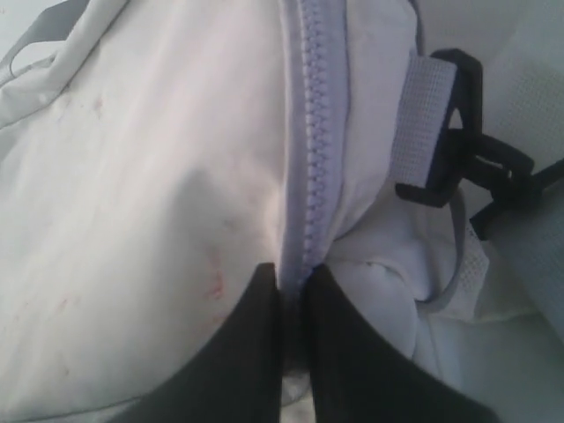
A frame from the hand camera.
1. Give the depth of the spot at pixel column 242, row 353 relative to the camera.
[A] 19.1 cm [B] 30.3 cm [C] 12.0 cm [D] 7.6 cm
D
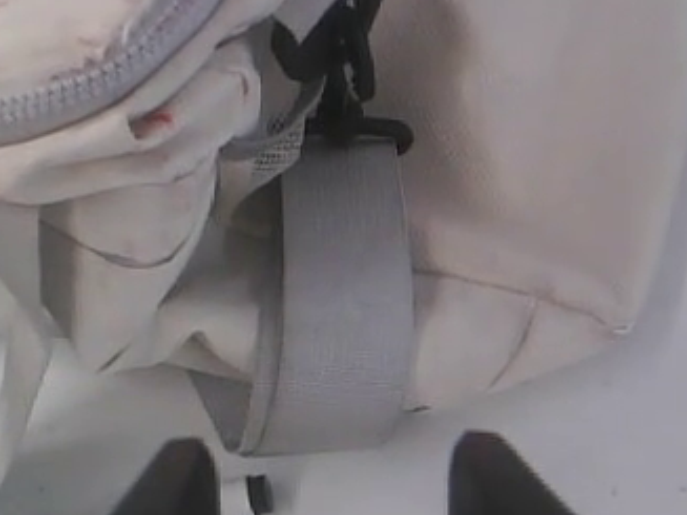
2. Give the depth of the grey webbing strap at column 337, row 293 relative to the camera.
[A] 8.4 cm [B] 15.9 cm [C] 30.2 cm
C
